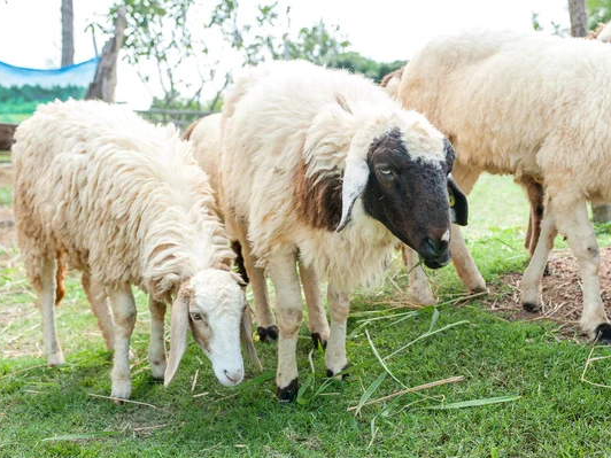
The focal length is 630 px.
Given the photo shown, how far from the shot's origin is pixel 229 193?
422 cm

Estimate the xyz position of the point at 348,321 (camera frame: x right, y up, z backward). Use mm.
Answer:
(331, -714, -4836)

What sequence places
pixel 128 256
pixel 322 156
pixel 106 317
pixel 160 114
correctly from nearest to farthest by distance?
pixel 322 156, pixel 128 256, pixel 106 317, pixel 160 114

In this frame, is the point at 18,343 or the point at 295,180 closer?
the point at 295,180

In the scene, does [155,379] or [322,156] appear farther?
[155,379]

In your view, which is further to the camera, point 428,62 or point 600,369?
point 428,62

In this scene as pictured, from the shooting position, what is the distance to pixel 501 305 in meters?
4.67

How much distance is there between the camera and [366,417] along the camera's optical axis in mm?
3494

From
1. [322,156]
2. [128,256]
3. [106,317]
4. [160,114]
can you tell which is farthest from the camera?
[160,114]

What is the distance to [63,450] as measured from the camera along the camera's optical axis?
3.44 meters

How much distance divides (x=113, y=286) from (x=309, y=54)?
10802mm

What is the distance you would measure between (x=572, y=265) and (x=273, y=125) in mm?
3035

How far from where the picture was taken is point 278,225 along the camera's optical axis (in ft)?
12.0

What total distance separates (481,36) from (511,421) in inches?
117

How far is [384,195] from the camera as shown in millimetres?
3175

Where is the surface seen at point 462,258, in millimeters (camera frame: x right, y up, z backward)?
(1206, -229, -4837)

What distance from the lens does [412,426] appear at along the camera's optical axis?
3321 millimetres

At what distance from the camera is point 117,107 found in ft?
15.8

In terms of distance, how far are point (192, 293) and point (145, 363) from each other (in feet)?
5.11

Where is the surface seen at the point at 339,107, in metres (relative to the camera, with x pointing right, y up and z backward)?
(0.19, 0.70, -3.61)

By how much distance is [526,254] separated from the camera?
5.83 meters

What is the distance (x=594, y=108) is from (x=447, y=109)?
3.91ft

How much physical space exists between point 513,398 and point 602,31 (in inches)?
161
